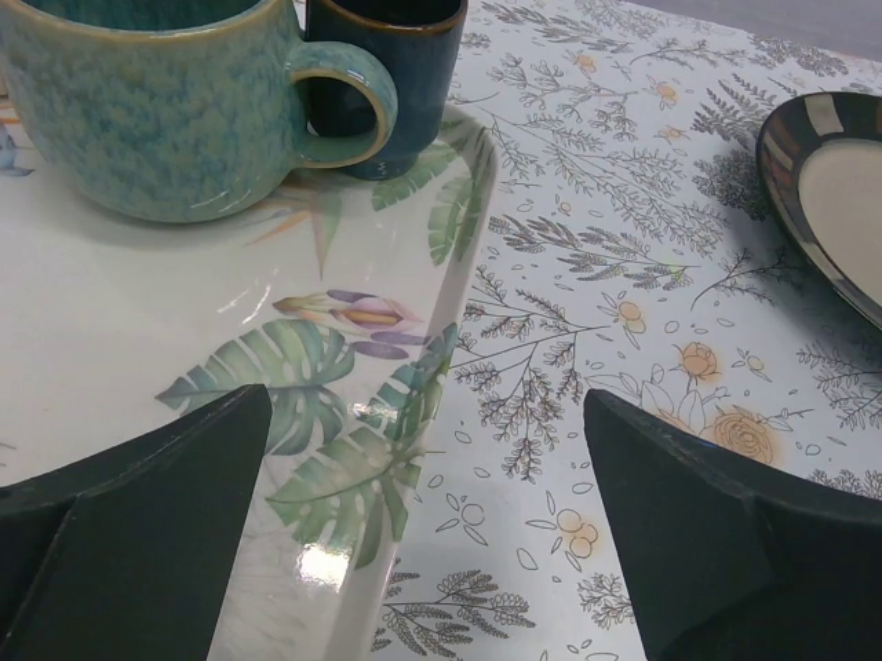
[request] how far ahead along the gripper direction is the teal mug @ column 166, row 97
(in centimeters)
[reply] 8.5
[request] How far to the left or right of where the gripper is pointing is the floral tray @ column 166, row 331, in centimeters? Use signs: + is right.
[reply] -9.9
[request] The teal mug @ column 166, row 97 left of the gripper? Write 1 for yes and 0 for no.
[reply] 1
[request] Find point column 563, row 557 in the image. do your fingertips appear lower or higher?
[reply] higher
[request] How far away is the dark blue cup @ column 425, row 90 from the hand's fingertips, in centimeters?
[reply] 14.2
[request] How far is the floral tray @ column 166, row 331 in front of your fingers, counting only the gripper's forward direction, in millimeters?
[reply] 49
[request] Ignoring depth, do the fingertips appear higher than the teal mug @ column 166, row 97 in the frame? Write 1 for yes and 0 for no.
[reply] 0
